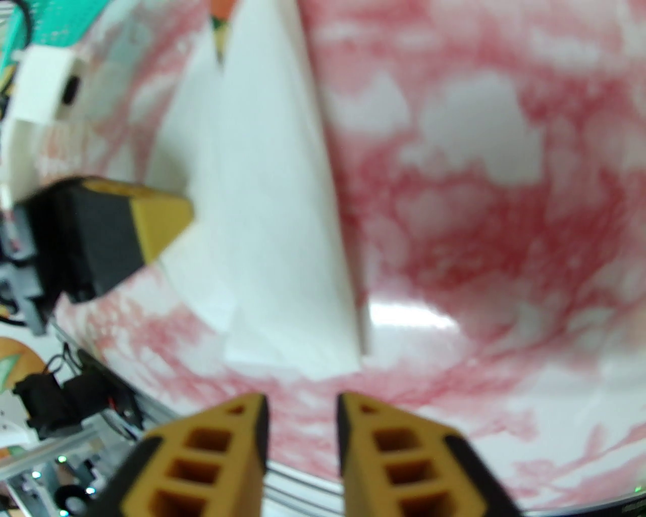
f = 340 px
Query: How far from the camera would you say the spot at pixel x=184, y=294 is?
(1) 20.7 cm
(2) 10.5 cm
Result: (1) 20.7 cm
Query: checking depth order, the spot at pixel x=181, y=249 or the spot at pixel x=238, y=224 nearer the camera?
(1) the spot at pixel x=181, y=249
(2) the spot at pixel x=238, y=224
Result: (2) the spot at pixel x=238, y=224
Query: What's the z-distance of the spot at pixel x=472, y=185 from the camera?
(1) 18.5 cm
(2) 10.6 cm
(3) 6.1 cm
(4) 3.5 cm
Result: (2) 10.6 cm
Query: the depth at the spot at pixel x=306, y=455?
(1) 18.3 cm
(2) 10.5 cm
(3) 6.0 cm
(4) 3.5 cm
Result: (1) 18.3 cm
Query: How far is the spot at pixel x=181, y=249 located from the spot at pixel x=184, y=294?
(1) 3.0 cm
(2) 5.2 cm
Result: (1) 3.0 cm
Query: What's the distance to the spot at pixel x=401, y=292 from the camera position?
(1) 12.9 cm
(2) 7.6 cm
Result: (1) 12.9 cm
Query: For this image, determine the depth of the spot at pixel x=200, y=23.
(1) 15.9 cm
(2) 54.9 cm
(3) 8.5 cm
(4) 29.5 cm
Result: (1) 15.9 cm
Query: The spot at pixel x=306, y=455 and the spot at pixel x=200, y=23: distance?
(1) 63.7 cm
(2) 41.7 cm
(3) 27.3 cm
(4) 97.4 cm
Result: (3) 27.3 cm
